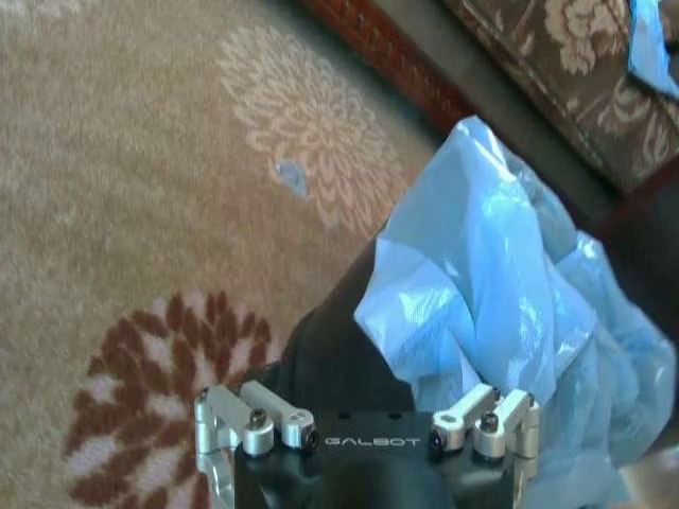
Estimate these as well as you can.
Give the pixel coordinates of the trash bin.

<330, 366>

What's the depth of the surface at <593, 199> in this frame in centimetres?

Approximately 110.9 cm

